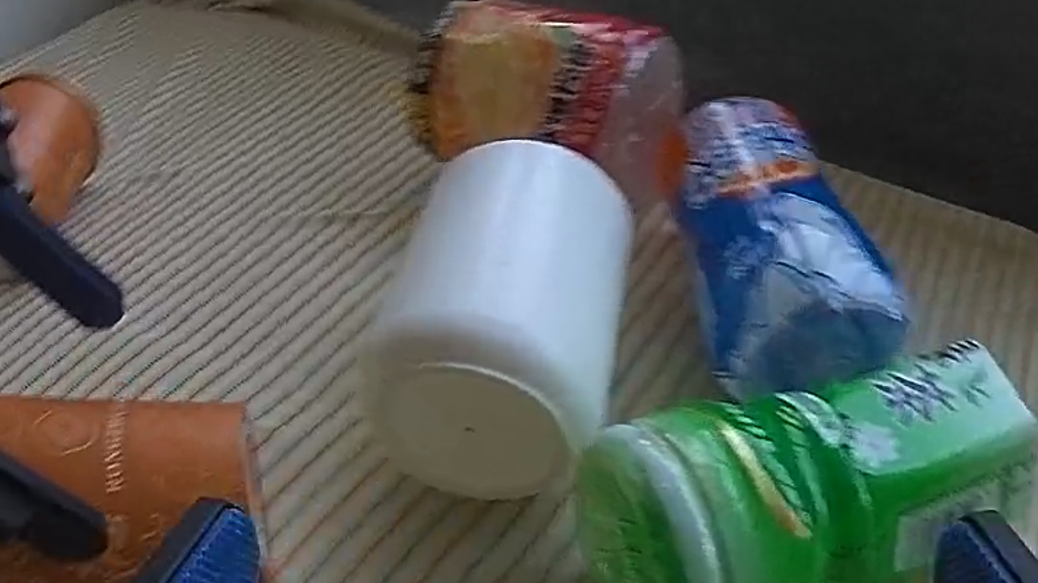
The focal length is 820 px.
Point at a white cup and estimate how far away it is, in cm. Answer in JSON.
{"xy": [499, 318], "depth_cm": 21.1}
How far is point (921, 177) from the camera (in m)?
0.430
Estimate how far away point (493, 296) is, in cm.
21.5
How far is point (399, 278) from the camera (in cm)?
23.2
